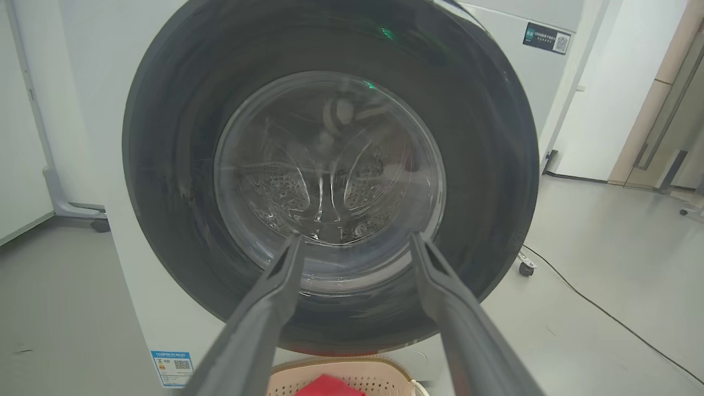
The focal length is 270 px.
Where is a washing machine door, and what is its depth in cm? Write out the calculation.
Location: (164, 164)
Opposite edges: (126, 177), (538, 177)
Span in the image = 538 - 126 = 412 px
Actual span ≈ 45.0 cm
Depth = focal length · actual span / span in the image = 270 · 45.0 / 412 = 29.5 cm
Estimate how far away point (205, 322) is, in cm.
42.1
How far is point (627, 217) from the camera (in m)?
1.995
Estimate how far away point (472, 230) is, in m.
0.327
